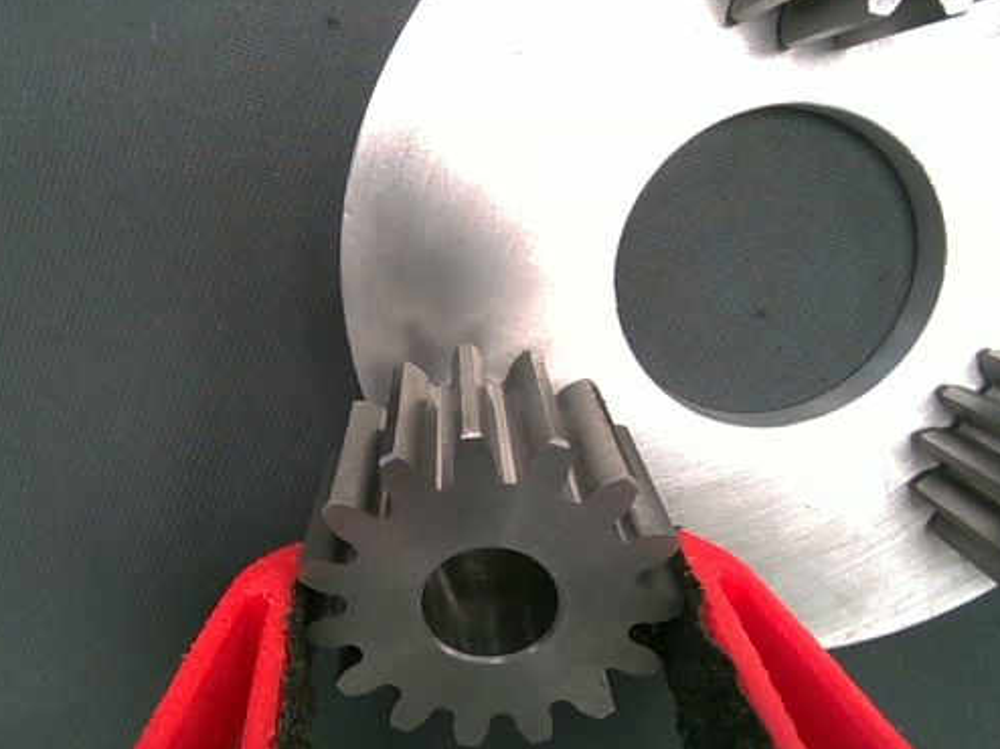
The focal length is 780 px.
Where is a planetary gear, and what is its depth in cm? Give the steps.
Pixel: (492, 543)
Opposite edges: (325, 490), (672, 614)
Span in pixels = √((672 − 325)² + (614 − 490)²) = 368 px
True span ≈ 3.9 cm
Depth = focal length × true span ÷ span in pixels = 780 × 3.9 ÷ 368 = 8.3 cm
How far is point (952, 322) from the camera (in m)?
0.124
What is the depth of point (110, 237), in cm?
13.8
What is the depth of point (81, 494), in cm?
15.2
